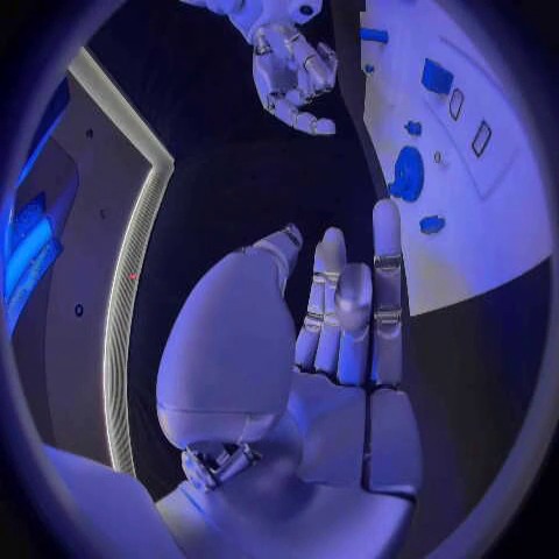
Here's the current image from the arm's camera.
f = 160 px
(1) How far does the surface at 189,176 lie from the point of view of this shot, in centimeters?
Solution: About 123.3 centimeters from the camera.
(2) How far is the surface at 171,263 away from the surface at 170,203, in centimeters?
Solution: About 64.6 centimeters apart.
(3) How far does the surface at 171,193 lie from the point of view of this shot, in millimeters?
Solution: I'd say 1294 millimeters.
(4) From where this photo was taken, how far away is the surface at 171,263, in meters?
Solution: I'd estimate 0.965 meters.
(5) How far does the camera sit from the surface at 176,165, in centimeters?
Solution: Depth: 149.2 centimeters.
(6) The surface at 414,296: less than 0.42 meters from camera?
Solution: yes
